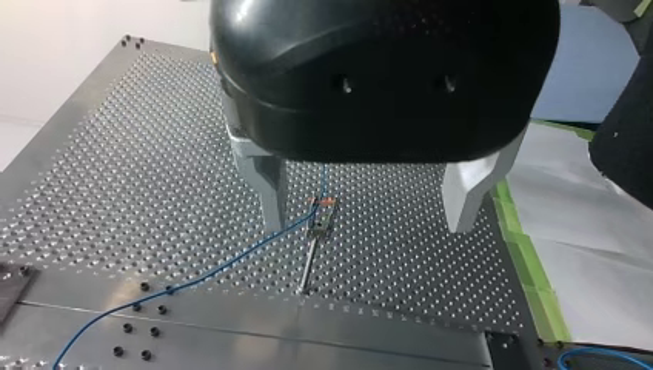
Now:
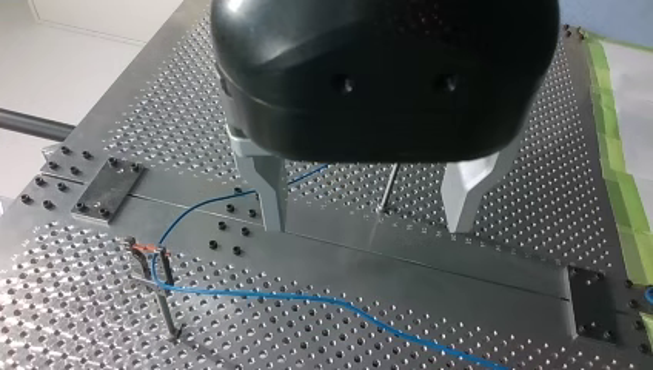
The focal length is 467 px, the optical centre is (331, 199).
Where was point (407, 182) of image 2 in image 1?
[325, 260]
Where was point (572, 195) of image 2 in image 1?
[478, 259]
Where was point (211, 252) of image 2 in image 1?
[116, 360]
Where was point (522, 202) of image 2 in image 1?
[435, 270]
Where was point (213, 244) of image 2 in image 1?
[118, 351]
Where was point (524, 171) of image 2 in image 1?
[433, 240]
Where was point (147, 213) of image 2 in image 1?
[38, 322]
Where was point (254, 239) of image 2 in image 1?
[165, 339]
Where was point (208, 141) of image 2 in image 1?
[110, 233]
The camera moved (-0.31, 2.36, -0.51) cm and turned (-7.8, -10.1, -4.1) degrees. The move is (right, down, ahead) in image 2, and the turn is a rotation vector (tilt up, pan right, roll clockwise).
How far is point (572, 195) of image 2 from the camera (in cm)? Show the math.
Match in image 1: (478, 259)
Lens distortion: small
With the camera's turn undone = (478, 259) rotated by (7.8, 10.1, 4.1) degrees = (570, 211)
Parallax in y = 211 − 195 = 16 px
Pixels from centre = 211 − 199 = 12 px
Depth = (focal length × move down − pixels from centre × move ahead) ÷ parallax = (467 × 2.36 − 12 × (-0.51)) ÷ 16 = (1102.12 − (-6.12)) ÷ 16 = 1108.24 ÷ 16 = 69.3 cm
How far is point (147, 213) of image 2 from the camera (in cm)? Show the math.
Match in image 1: (38, 322)
Lens distortion: small
With the camera's turn undone = (38, 322) rotated by (7.8, 10.1, 4.1) degrees = (142, 232)
Parallax in y = 232 − 213 = 19 px
Pixels from centre = 232 − 199 = 33 px
Depth = (focal length × move down − pixels from centre × move ahead) ÷ parallax = (467 × 2.36 − 33 × (-0.51)) ÷ 19 = (1102.12 − (-16.83)) ÷ 19 = 1118.95 ÷ 19 = 58.9 cm
